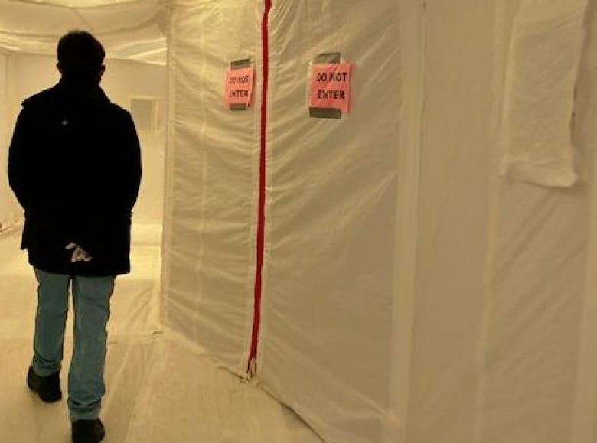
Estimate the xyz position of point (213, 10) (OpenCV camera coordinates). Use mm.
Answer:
(-380, -940, 2918)

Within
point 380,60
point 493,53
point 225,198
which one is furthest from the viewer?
point 225,198

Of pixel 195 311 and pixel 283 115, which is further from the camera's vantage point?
pixel 195 311

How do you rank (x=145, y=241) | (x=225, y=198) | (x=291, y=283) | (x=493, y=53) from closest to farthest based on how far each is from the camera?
(x=493, y=53) → (x=291, y=283) → (x=225, y=198) → (x=145, y=241)

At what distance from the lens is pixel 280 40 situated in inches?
95.0

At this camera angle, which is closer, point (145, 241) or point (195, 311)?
point (195, 311)

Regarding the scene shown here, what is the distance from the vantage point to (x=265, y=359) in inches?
103

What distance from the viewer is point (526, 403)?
4.33 feet

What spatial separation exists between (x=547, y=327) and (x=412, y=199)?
23.8 inches

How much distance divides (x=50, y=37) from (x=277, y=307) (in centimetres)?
267

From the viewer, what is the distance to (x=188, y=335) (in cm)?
314

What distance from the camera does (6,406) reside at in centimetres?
239

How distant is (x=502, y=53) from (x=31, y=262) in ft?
5.28

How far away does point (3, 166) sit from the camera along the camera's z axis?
6.46 metres

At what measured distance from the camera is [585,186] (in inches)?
45.6

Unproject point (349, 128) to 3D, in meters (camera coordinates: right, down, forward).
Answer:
(0.16, -0.29, 2.03)

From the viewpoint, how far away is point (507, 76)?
4.48 feet

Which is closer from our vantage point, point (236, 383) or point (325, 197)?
point (325, 197)

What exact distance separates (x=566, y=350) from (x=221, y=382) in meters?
1.74

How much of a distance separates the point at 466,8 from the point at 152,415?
1730 mm

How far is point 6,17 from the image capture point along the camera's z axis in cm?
385

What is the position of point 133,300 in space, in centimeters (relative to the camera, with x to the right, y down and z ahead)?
(-97, 46, 386)

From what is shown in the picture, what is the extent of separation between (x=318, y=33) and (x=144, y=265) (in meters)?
3.17
